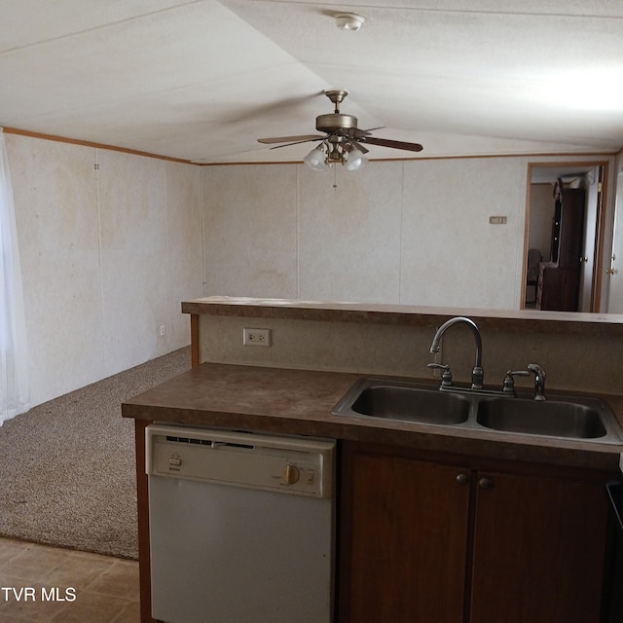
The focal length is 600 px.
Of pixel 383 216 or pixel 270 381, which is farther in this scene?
pixel 383 216

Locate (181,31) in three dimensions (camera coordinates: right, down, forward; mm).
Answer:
(-629, -1354, 2912)

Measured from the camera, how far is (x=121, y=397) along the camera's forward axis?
5.12 metres

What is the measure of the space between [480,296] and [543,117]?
2.50m

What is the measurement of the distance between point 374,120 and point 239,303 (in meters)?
4.01

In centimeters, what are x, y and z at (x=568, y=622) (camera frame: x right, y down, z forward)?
(71, 86, 166)

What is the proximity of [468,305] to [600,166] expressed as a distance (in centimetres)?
198

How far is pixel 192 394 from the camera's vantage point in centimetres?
207

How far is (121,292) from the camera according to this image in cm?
591

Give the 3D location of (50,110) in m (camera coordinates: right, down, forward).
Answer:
(-1.80, -1.39, 4.15)

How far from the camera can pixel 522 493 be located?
1.66m

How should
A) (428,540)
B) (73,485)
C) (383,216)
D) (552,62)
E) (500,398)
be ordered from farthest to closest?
(383,216) > (73,485) > (552,62) > (500,398) > (428,540)

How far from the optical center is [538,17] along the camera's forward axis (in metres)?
2.20

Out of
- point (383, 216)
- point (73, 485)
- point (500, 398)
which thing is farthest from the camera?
point (383, 216)

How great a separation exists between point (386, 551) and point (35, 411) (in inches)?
149

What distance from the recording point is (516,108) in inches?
170

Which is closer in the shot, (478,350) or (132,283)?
(478,350)

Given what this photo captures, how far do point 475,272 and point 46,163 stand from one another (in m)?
4.40

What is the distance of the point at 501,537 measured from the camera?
66.3 inches

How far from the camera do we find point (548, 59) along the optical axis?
2.80 metres

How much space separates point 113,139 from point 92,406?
2.36 meters

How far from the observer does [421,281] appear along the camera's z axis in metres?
6.80

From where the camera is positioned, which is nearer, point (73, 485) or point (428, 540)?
point (428, 540)
